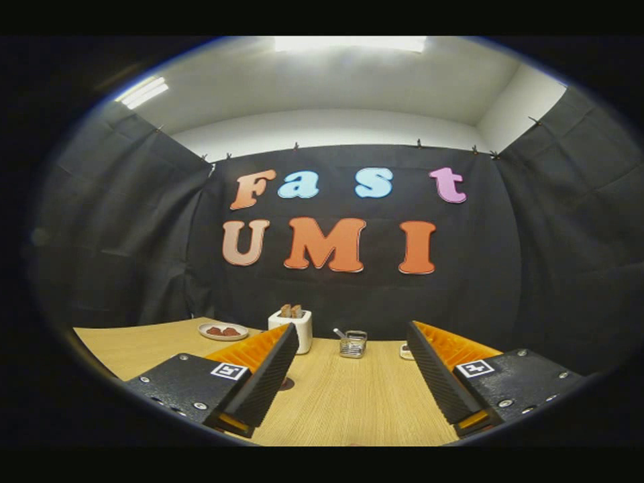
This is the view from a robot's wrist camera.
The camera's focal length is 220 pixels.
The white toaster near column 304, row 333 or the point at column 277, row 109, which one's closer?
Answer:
the white toaster near column 304, row 333
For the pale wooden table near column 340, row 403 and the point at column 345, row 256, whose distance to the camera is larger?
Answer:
the point at column 345, row 256
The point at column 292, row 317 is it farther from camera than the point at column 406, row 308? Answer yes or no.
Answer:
no
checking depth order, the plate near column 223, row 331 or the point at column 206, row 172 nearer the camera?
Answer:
the plate near column 223, row 331
